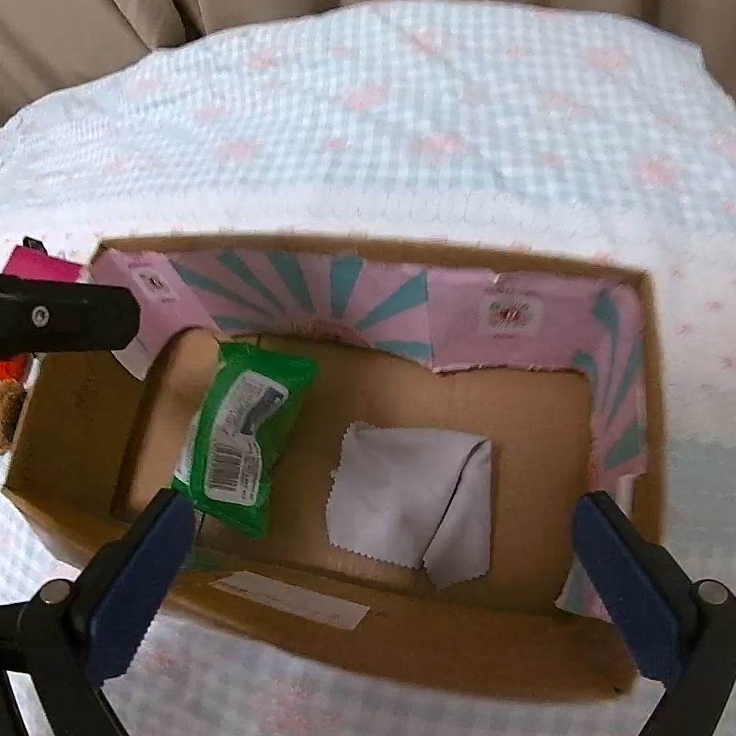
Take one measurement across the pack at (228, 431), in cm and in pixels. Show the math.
Real size ≈ 5.2 cm
Edges: (195, 420), (282, 449)
Apparent size = √((282 - 195)² + (449 - 420)²) = 92 px
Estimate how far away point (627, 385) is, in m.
0.171
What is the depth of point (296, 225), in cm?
34.5
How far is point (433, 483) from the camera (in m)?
0.221
